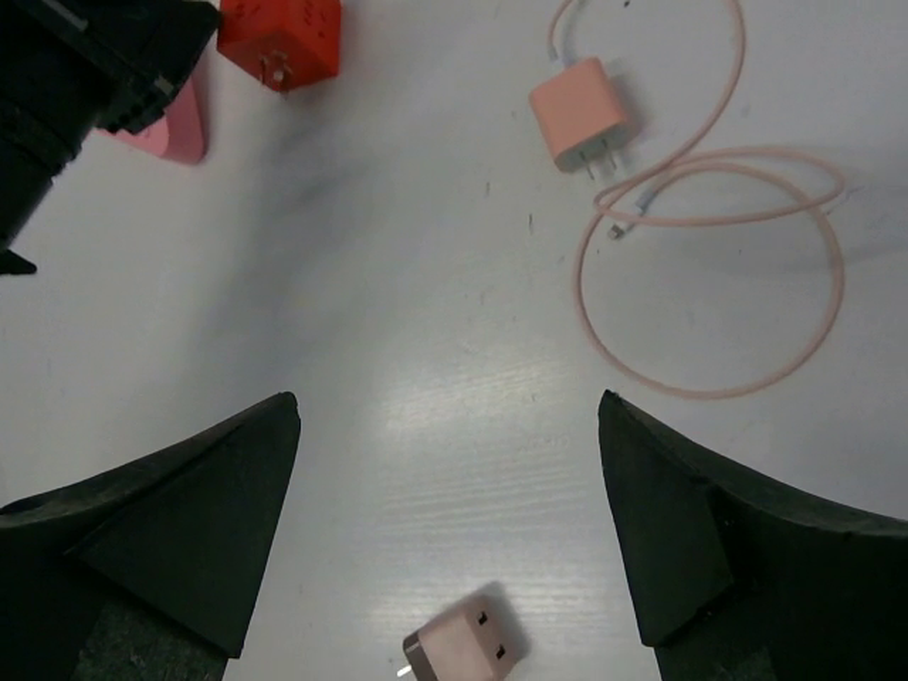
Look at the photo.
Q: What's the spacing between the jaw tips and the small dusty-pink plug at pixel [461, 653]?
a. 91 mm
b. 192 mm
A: b.
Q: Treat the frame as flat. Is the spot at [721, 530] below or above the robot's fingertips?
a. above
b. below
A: b.
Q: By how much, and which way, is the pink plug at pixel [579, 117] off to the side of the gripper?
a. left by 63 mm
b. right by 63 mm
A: b.
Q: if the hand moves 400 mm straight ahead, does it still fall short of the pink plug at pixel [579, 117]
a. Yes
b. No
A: b.
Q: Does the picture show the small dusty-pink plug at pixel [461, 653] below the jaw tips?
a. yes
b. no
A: a.
